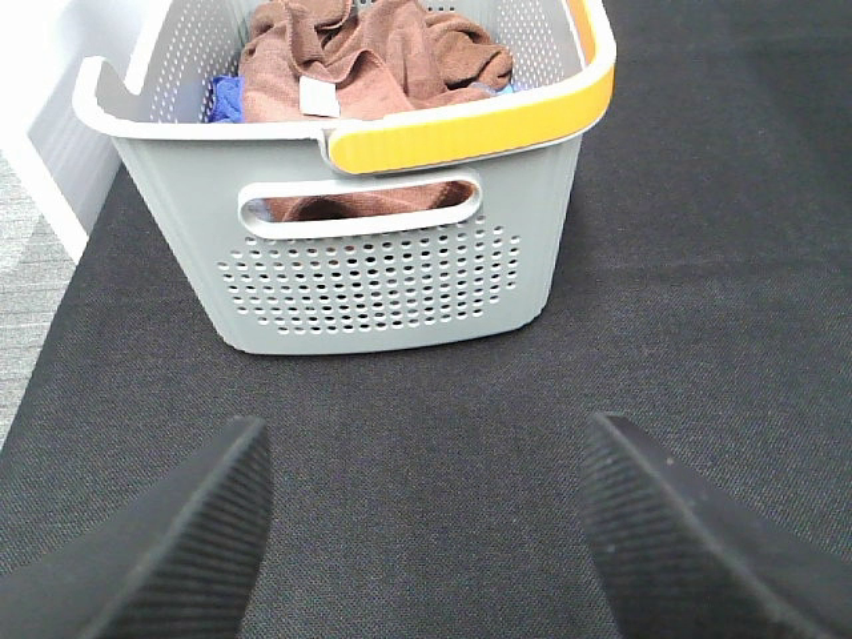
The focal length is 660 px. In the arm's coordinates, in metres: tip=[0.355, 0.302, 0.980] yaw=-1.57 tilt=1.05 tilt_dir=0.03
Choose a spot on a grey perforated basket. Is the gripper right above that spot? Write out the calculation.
Grey perforated basket: at (388, 281)
Going straight down, the gripper lands: below the image
Gap right in the image ~ -0.025 m
Gap up in the image ~ 0.194 m
Image right, in the arm's axes = (cos(yaw), sin(yaw)) = (cos(-1.57), sin(-1.57)) = (0.001, -1.000)
Image up, in the arm's axes = (-sin(yaw), cos(yaw)) = (1.000, 0.001)
Move = gap right * image right + gap up * image up = -0.025 * (0.001, -1.000) + 0.194 * (1.000, 0.001) = (0.194, 0.025) m
Goal = tip + move = (0.355, 0.302) + (0.194, 0.025) = (0.549, 0.327) m
Length of the move = sqrt(0.194**2 + 0.025**2) = 0.196 m
Lined up (within 0.02 m)? 0.196 >= 0.02, so no
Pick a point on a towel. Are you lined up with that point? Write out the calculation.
Towel: at (284, 68)
Going straight down, the gripper lands: below the image
Gap right in the image ~ -0.105 m
Gap up in the image ~ 0.379 m
Image right, in the arm's axes = (cos(yaw), sin(yaw)) = (cos(-1.57), sin(-1.57)) = (0.001, -1.000)
Image up, in the arm's axes = (-sin(yaw), cos(yaw)) = (1.000, 0.001)
Move = gap right * image right + gap up * image up = -0.105 * (0.001, -1.000) + 0.379 * (1.000, 0.001) = (0.379, 0.105) m
Goal = tip + move = (0.355, 0.302) + (0.379, 0.105) = (0.734, 0.407) m
Length of the move = sqrt(0.379**2 + 0.105**2) = 0.393 m
Lined up (within 0.02 m)? 0.393 >= 0.02, so no
